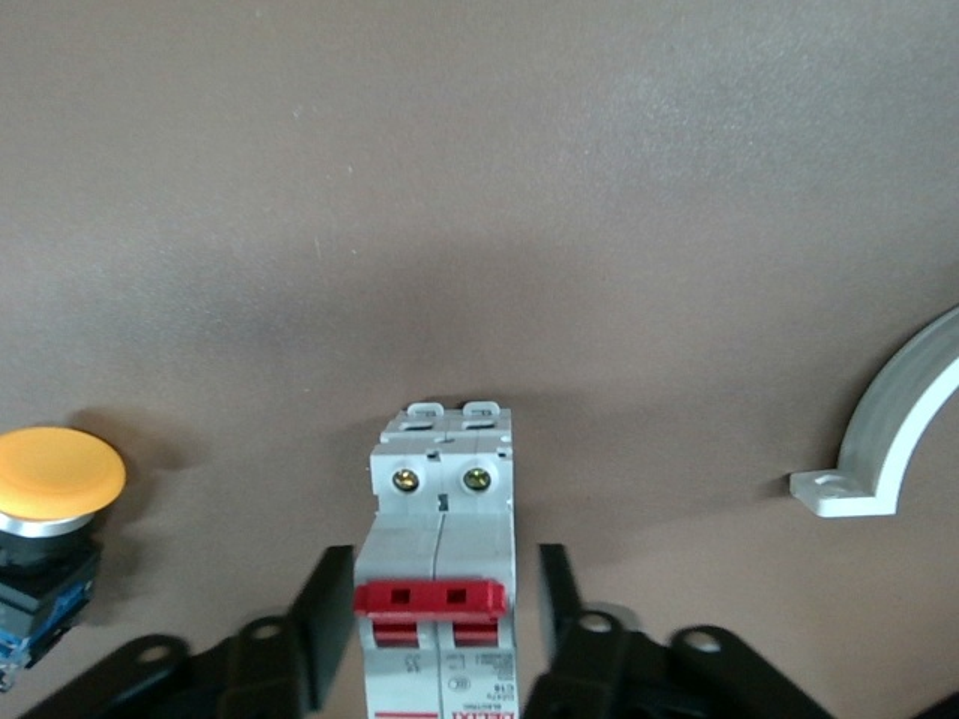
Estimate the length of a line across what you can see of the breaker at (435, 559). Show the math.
Actual span ~ 3.6 cm
Edges: (355, 561), (515, 559)
Span in pixels = sqrt((515 - 355)**2 + (561 - 559)**2) = 160 px
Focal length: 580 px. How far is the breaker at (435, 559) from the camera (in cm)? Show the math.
Depth = focal length * actual span / span in pixels = 580 * 3.6 / 160 = 13.1 cm
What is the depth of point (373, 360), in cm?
18.0
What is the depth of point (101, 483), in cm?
17.7
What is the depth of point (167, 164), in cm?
16.8
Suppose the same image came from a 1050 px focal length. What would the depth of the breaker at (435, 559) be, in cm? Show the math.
Depth = focal length * actual span / span in pixels = 1050 * 3.6 / 160 = 23.6 cm
